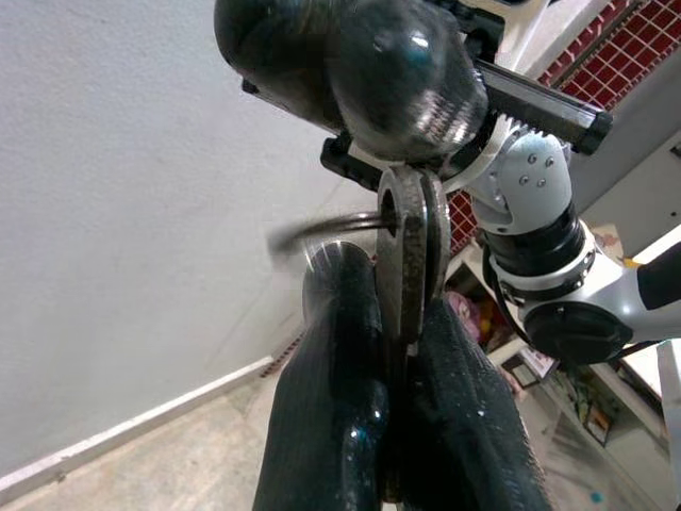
The z-distance from the camera to the point at column 118, row 167 is 34.5 centimetres.
The 3D distance between the point at column 166, row 301 and the point at column 13, row 208 comes to 27.6 centimetres.
The distance from the point at column 488, row 225 to the point at column 362, row 163 is 13.7 centimetres.
